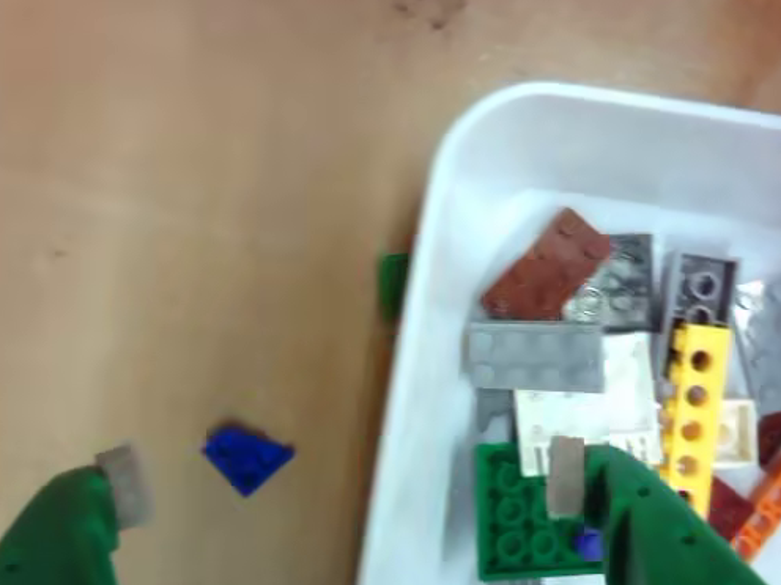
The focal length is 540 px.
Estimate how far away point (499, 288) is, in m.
0.18
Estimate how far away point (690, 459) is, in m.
0.17
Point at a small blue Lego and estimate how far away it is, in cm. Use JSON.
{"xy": [249, 459], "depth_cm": 18.5}
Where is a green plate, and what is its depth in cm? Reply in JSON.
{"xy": [514, 519], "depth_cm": 16.9}
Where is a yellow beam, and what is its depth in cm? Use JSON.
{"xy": [693, 412], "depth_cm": 17.1}
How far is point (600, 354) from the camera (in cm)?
16.9
